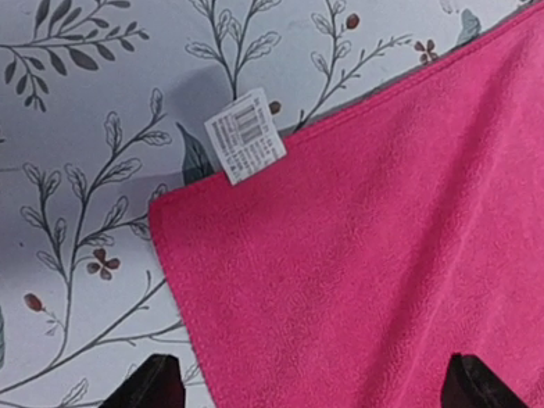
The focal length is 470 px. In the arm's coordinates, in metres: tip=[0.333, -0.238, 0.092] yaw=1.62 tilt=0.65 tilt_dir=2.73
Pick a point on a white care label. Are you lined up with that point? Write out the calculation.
White care label: pixel (243, 136)
Going straight down, the gripper lands at: (243, 300)
Gap right in the picture ≈ -0.001 m
Gap up in the picture ≈ 0.064 m
Picture right, in the arm's axes = (cos(yaw), sin(yaw)) = (cos(1.62), sin(1.62)) = (-0.049, 0.999)
Picture up, in the arm's axes = (-sin(yaw), cos(yaw)) = (-0.999, -0.049)
Move = gap right × picture right + gap up × picture up = -0.001 × (-0.049, 0.999) + 0.064 × (-0.999, -0.049) = (-0.064, -0.004) m
Goal = tip + move = (0.333, -0.238) + (-0.064, -0.004) = (0.269, -0.242) m
Distance to move = √((-0.064)² + (-0.004)²) = 0.064 m
Lined up (within 0.02 m)? 0.064 ≥ 0.02, so no
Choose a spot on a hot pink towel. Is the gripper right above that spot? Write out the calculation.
Hot pink towel: pixel (540, 206)
Going straight down, the gripper lands at: (243, 300)
Gap right in the picture ≈ 0.153 m
Gap up in the picture ≈ 0.034 m
Picture right, in the arm's axes = (cos(yaw), sin(yaw)) = (cos(1.62), sin(1.62)) = (-0.049, 0.999)
Picture up, in the arm's axes = (-sin(yaw), cos(yaw)) = (-0.999, -0.049)
Move = gap right × picture right + gap up × picture up = 0.153 × (-0.049, 0.999) + 0.034 × (-0.999, -0.049) = (-0.041, 0.151) m
Goal = tip + move = (0.333, -0.238) + (-0.041, 0.151) = (0.292, -0.087) m
Distance to move = √((-0.041)² + 0.151²) = 0.156 m
Lined up (within 0.02 m)? 0.156 ≥ 0.02, so no
